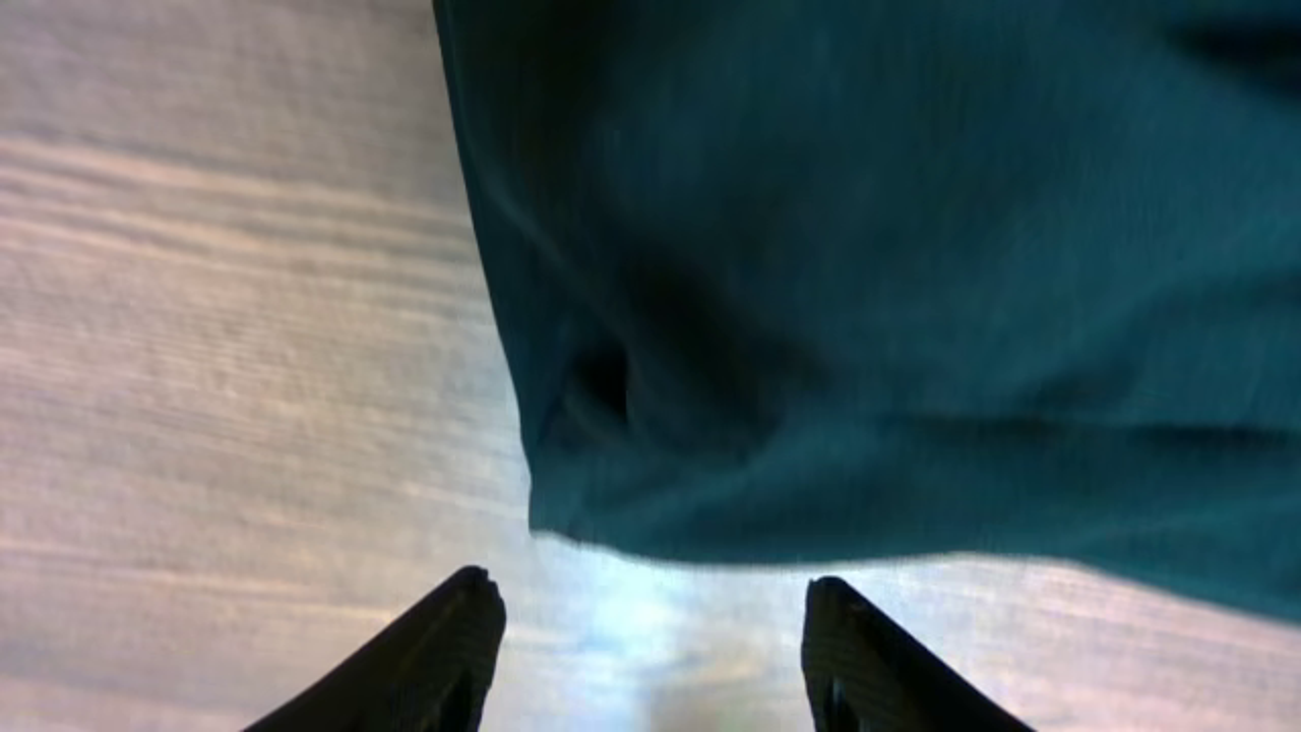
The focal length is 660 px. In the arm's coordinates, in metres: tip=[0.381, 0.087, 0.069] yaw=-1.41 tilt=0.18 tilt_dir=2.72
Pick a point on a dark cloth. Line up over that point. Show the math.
Dark cloth: at (887, 232)
Spot straight below the gripper: (681, 334)
Offset right in the image ≈ 0.042 m
Offset up in the image ≈ 0.029 m
Image right, in the arm's axes = (cos(yaw), sin(yaw)) = (cos(-1.41), sin(-1.41)) = (0.160, -0.987)
Image up, in the arm's axes = (-sin(yaw), cos(yaw)) = (0.987, 0.160)
Move = offset right × image right + offset up × image up = 0.042 × (0.160, -0.987) + 0.029 × (0.987, 0.160) = (0.035, -0.037) m
Goal = tip + move = (0.381, 0.087) + (0.035, -0.037) = (0.416, 0.050) m
Distance to move = √(0.035² + (-0.037)²) = 0.051 m
Lined up before moving (within 0.02 m)? 0.051 ≥ 0.02, so no
